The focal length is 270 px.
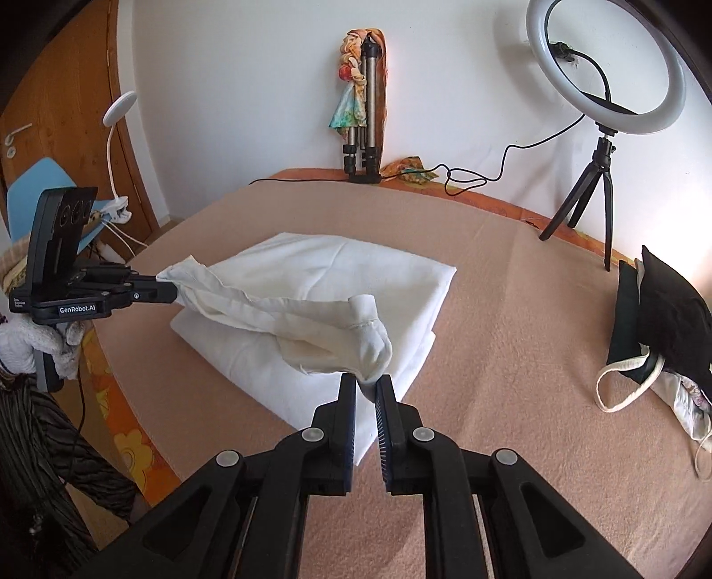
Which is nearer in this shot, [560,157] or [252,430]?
[252,430]

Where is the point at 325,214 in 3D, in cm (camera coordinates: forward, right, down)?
(41.7, -5.4, -14.8)

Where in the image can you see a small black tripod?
[604, 153]

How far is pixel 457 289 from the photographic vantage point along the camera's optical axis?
0.279 metres

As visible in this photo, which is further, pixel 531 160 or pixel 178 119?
pixel 178 119

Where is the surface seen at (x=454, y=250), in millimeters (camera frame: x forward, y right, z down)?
(328, 120, -73)

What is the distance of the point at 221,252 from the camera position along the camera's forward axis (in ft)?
1.214

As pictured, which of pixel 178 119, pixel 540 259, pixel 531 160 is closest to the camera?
pixel 540 259

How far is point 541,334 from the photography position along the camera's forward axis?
0.753 feet

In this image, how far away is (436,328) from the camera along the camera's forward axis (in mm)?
243

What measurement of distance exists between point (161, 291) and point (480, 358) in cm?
26.9

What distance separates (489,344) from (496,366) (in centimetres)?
2.4

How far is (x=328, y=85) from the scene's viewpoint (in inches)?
18.79

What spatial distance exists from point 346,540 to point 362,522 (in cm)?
1.7

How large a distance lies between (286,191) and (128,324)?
39.2 cm

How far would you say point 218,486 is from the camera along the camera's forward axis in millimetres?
53

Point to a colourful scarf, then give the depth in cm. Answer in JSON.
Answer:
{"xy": [359, 107], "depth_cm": 41.4}

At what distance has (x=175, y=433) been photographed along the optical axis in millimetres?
175

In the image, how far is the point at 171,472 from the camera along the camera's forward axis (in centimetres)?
15.0
